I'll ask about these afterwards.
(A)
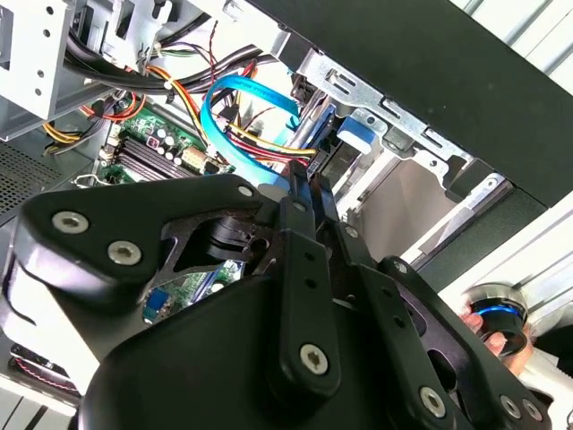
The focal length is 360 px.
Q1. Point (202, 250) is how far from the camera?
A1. 0.108 meters.

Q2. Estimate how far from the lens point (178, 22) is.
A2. 0.301 meters.

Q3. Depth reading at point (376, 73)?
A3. 0.135 meters.

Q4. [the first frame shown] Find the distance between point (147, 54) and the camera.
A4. 0.260 meters.

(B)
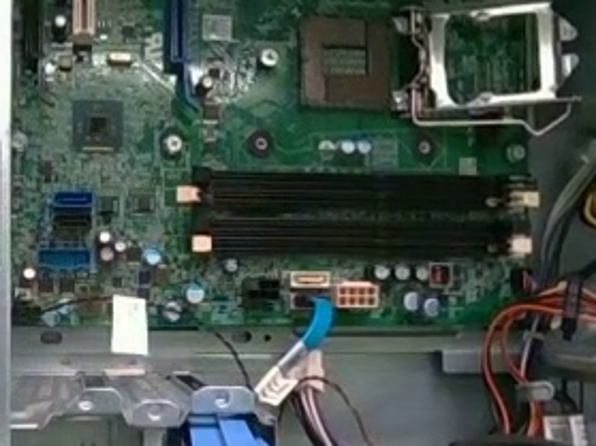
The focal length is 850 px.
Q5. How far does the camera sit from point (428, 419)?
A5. 0.400 meters.

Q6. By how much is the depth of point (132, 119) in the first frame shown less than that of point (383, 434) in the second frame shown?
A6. 0.052 meters.

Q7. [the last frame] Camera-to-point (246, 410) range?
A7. 0.220 meters.

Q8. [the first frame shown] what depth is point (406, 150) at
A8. 0.169 meters.

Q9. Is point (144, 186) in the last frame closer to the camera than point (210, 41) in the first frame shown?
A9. Nope.

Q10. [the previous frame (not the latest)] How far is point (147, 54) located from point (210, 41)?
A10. 0.049 meters.

